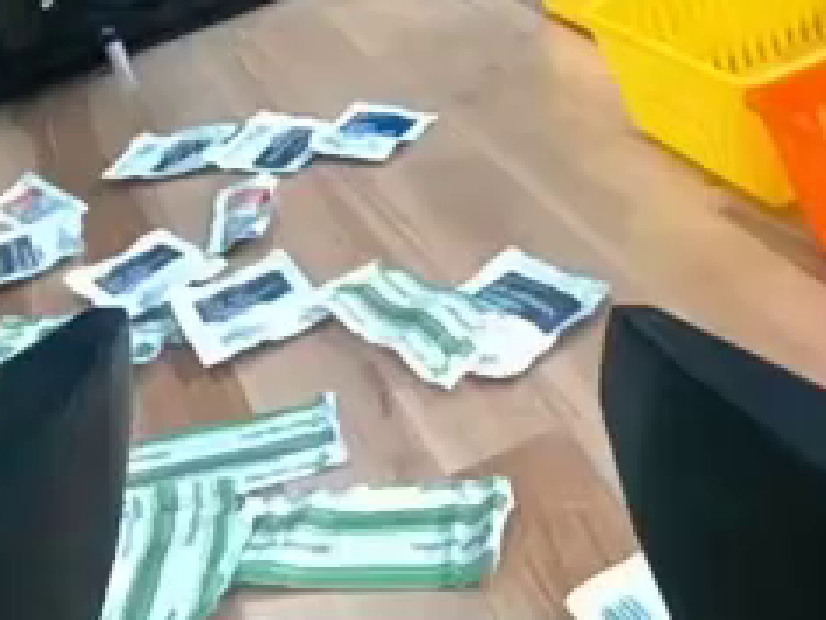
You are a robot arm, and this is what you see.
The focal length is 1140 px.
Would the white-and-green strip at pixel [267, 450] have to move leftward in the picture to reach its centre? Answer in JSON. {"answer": "no"}
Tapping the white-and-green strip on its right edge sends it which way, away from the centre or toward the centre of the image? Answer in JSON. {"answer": "away from the centre"}
